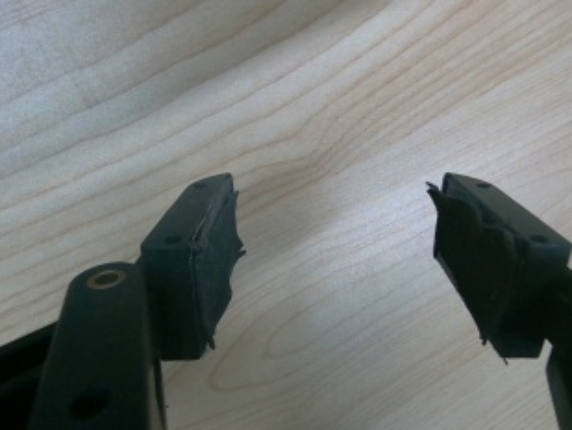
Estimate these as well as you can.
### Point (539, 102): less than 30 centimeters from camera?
Yes.

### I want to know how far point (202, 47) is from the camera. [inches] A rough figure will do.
5 inches, roughly.

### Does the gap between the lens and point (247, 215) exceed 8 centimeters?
Yes.

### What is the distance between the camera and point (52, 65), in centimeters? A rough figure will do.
13 centimeters.

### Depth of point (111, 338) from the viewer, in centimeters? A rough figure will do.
That's 6 centimeters.

